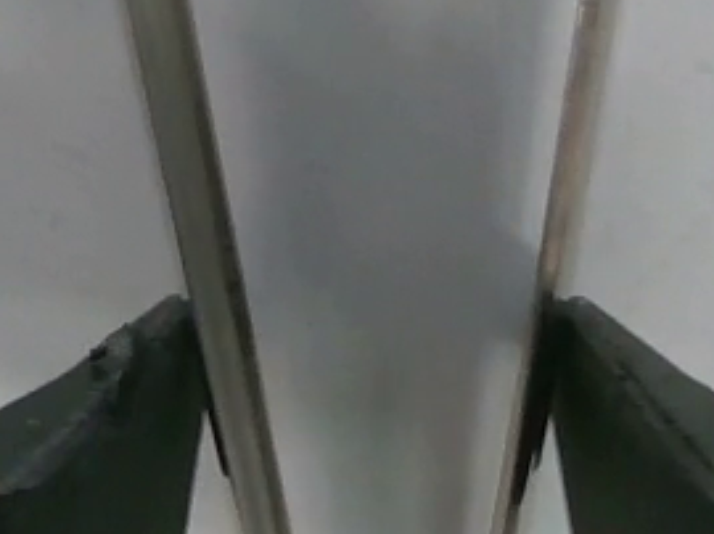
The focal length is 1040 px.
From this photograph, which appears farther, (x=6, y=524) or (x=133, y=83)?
(x=133, y=83)

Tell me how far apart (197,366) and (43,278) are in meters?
0.028

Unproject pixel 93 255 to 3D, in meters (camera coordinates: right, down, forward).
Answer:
(-0.038, -0.002, 0.151)

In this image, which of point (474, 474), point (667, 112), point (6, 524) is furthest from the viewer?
point (474, 474)

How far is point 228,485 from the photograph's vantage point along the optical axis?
15.9 centimetres

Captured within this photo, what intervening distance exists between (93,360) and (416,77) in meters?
0.055

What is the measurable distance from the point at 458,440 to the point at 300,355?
0.027 meters

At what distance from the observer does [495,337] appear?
14.9 cm

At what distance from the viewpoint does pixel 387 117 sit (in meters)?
0.139

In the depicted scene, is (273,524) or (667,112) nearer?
(667,112)

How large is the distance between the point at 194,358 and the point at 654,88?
0.071 meters

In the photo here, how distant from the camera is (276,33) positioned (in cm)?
13.7

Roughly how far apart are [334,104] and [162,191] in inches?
1.08

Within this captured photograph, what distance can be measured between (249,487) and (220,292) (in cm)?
3.2

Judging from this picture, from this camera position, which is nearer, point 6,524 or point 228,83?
point 6,524

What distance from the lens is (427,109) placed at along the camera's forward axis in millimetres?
138

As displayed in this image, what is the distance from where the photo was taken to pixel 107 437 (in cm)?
10.2

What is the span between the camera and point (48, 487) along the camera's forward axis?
0.284ft

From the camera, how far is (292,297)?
14.8 cm

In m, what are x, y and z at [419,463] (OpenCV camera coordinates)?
(0.009, 0.029, 0.157)

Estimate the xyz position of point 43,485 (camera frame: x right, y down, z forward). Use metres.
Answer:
(-0.026, 0.018, 0.086)

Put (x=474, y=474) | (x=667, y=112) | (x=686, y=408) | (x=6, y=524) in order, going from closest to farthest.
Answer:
(x=6, y=524)
(x=686, y=408)
(x=667, y=112)
(x=474, y=474)

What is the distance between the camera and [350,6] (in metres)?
0.135
